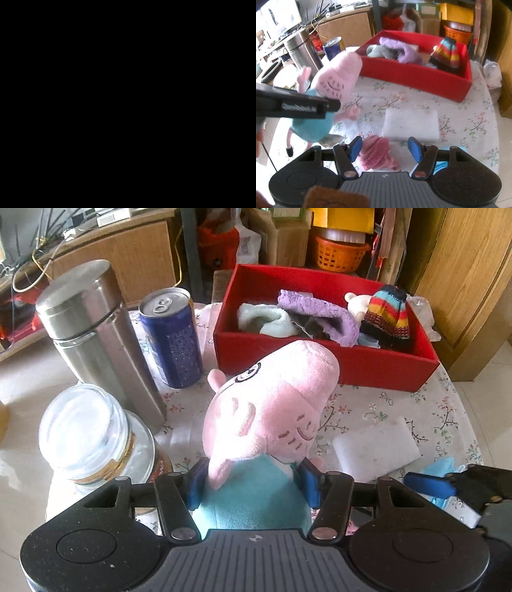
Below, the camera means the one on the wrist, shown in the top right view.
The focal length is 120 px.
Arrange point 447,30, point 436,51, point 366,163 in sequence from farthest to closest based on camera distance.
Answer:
point 447,30, point 436,51, point 366,163

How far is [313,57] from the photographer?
0.22 metres

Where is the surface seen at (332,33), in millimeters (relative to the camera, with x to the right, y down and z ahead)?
(-356, -520, 619)

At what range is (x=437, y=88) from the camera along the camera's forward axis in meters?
0.23

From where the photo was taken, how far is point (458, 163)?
5.9cm

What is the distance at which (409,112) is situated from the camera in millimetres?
211

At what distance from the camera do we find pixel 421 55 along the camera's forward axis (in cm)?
33.3

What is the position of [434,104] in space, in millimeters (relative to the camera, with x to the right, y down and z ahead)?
(103, -14, 235)

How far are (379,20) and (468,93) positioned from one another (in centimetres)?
58.2

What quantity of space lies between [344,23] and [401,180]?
80.2cm

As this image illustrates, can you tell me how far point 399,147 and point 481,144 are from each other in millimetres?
167

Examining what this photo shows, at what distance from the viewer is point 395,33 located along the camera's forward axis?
0.33 m

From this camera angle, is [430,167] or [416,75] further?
[416,75]

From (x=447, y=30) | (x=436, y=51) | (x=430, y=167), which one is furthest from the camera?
(x=447, y=30)

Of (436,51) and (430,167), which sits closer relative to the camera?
(430,167)

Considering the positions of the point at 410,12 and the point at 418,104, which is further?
the point at 410,12

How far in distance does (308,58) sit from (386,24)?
55.1cm

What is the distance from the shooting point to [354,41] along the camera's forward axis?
66.2cm

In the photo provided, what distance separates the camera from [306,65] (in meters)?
0.22

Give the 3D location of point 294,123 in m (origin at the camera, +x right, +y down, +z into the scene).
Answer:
(-0.113, 0.016, 0.116)

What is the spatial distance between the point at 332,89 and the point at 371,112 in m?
0.11

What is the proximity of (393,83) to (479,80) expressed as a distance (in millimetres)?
253

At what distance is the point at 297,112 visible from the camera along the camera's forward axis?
8.1 cm
